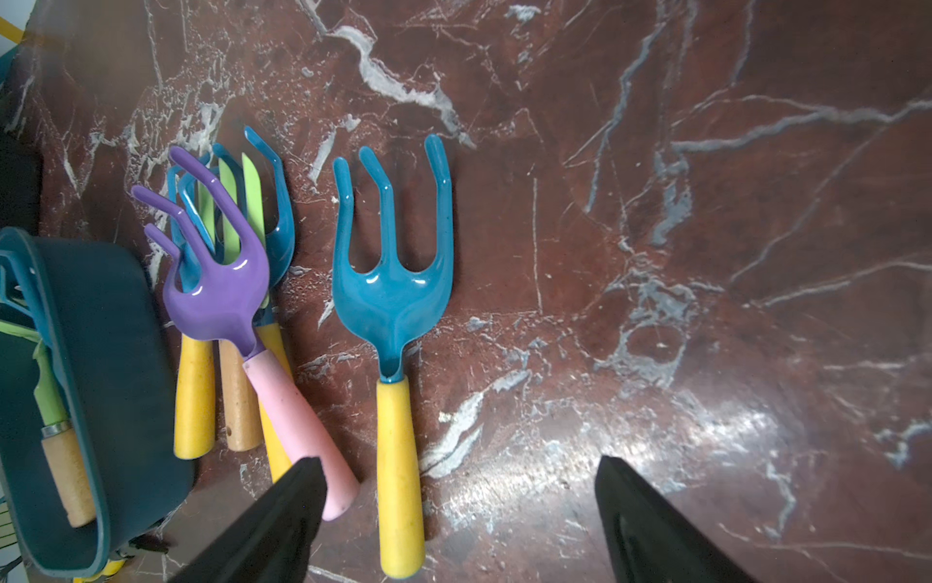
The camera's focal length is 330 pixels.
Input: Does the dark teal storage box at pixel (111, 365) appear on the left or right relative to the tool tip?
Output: From what I can see, left.
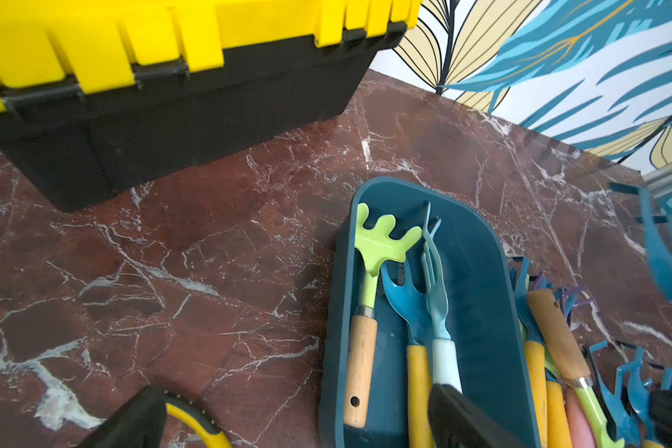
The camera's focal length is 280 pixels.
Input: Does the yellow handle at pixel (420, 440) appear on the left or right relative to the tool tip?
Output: From what I can see, right.
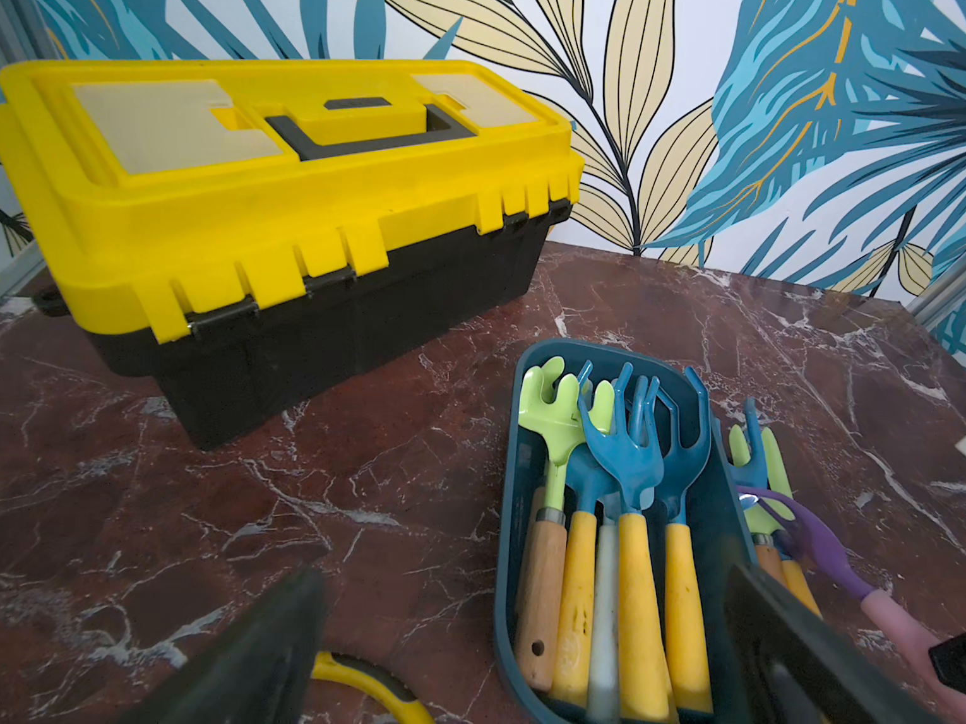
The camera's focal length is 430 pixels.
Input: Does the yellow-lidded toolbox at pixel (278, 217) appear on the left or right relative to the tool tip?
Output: From what I can see, left.
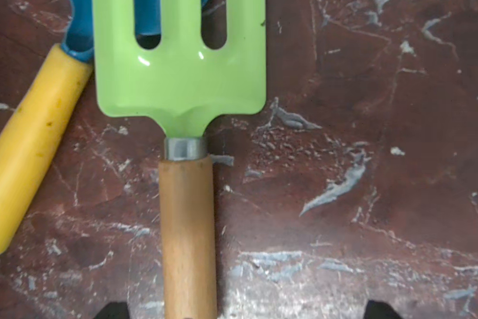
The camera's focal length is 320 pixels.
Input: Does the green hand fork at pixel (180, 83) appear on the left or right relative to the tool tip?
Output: From what I can see, left.
